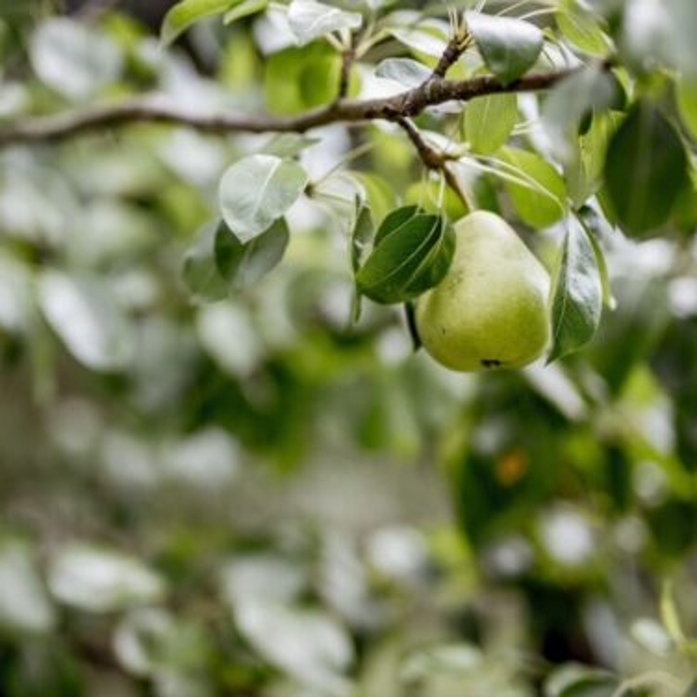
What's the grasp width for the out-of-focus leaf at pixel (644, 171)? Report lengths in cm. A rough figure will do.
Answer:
In reality, the out-of-focus leaf at pixel (644, 171) is 3 cm wide.
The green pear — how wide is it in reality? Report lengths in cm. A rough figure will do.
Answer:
Edge to edge, the green pear spans 6 cm.
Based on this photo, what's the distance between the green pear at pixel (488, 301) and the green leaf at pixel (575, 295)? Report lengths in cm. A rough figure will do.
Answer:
The Euclidean distance from the green pear at pixel (488, 301) to the green leaf at pixel (575, 295) measures 4 cm.
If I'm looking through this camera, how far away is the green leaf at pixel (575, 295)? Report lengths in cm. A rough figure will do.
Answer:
Measured from the camera, the green leaf at pixel (575, 295) is 56 cm away.
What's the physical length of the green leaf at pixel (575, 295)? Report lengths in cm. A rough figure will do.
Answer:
The physical length of the green leaf at pixel (575, 295) comes to roughly 6 cm.
